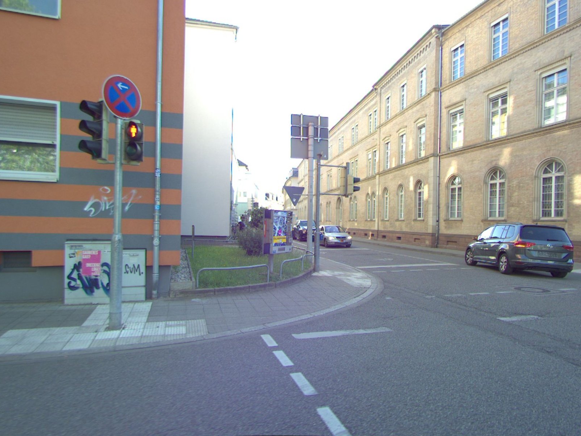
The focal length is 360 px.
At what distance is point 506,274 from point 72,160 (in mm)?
11470

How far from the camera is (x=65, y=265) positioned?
607 cm

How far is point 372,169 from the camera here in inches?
1409

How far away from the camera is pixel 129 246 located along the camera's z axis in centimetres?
653

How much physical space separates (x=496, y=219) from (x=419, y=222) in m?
6.23

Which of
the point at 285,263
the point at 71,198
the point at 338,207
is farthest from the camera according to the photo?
the point at 338,207

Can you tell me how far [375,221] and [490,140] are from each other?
558 inches

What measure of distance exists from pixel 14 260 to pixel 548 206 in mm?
20284

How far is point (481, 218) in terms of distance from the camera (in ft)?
67.2

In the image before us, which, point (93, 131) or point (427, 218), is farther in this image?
point (427, 218)

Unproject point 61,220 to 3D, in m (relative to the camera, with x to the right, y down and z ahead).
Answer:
(-4.06, 0.05, 6.22)

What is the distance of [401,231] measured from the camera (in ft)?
91.7

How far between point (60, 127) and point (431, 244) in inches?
875

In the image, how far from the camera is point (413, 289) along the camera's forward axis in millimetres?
8416

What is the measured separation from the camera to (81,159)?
6.29 m

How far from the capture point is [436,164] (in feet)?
78.6

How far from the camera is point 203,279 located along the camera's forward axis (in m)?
7.66

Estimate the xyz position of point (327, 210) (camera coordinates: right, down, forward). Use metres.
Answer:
(5.33, -1.02, 51.70)

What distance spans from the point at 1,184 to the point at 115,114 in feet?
8.82

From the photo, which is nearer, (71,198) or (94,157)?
(94,157)

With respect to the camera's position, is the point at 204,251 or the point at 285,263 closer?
the point at 285,263

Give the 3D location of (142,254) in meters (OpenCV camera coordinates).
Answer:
(-2.75, 0.65, 6.54)

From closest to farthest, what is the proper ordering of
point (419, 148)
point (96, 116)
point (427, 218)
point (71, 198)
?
point (96, 116)
point (71, 198)
point (427, 218)
point (419, 148)
